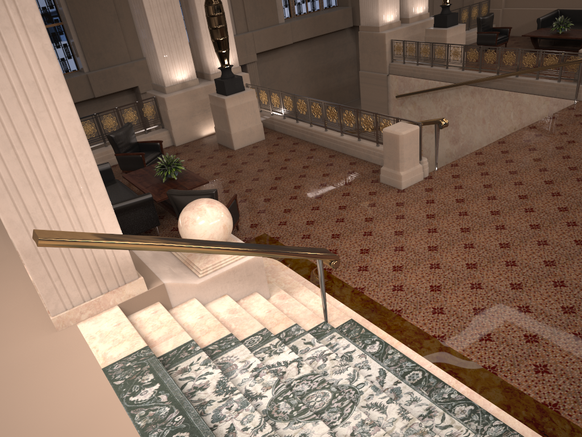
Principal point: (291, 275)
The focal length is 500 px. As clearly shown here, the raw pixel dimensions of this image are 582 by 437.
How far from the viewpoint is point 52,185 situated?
3.40 m

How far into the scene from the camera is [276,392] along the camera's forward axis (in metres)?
3.35

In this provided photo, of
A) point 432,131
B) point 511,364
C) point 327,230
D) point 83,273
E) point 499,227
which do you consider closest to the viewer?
point 83,273

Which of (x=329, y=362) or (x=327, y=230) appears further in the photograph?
(x=327, y=230)

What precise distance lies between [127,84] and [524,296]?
1433cm

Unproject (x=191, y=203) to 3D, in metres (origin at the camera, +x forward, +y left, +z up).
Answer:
(4.54, 0.90, 0.66)

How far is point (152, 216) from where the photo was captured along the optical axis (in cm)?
681

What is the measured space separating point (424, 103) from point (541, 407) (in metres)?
9.93

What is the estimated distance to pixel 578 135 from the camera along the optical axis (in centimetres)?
791

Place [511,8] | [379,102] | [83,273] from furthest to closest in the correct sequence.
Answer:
[511,8]
[379,102]
[83,273]

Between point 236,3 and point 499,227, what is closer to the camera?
point 499,227

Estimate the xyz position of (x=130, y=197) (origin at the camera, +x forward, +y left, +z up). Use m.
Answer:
(7.25, 2.32, 1.14)

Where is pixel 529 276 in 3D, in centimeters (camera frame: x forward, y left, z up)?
(514, -245, 0)

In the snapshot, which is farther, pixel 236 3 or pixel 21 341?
pixel 236 3

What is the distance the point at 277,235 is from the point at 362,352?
282 cm

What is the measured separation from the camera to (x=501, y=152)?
777 cm

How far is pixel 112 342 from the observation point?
3.61 metres

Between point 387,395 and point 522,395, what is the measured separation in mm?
1204

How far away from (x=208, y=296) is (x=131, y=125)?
5.77 m

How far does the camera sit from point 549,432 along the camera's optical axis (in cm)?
362

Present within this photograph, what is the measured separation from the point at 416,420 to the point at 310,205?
4.36 metres

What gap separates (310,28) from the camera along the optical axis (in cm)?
1851

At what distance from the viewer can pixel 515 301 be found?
191 inches
